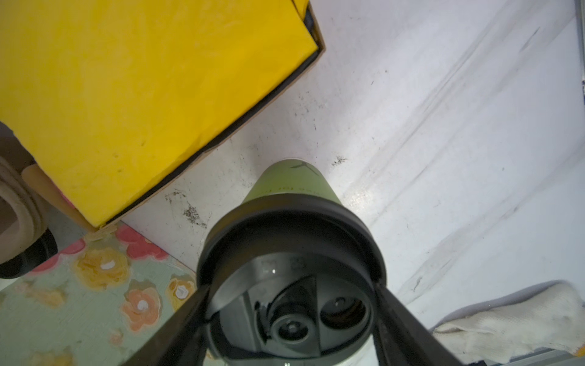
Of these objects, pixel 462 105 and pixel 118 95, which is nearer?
pixel 118 95

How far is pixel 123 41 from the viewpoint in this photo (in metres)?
0.123

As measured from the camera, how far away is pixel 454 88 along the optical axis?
0.545ft

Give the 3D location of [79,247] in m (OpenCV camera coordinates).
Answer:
(-0.180, 0.057, 0.176)

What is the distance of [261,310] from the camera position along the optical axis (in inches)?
2.98

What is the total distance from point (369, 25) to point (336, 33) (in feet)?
0.081

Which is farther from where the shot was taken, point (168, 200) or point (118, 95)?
point (168, 200)

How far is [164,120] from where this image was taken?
137mm

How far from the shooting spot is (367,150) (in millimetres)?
185

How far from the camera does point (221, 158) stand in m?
0.191

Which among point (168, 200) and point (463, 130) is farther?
point (168, 200)

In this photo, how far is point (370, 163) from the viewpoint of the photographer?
0.188 metres

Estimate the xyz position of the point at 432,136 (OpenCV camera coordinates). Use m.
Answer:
(0.126, -0.033, 0.179)

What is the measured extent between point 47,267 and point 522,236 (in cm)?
42.5

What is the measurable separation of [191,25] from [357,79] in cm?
12.2

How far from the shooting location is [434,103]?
0.170 metres

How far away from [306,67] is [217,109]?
0.201 ft

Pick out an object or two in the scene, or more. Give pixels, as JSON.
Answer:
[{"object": "black lid", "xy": [291, 222]}]
